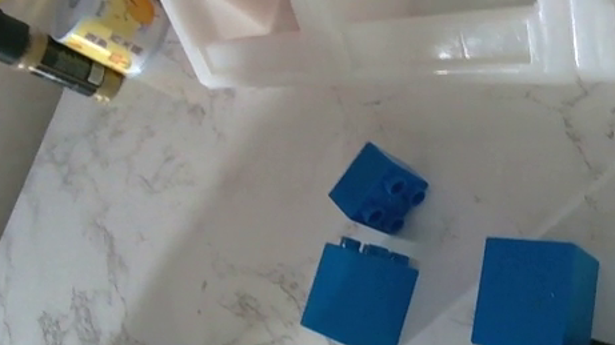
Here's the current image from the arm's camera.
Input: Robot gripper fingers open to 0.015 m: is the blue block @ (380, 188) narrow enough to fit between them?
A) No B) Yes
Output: A)
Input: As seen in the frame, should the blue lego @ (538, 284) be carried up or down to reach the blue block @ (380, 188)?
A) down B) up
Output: B)
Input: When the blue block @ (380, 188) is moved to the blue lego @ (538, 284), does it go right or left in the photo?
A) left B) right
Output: B)
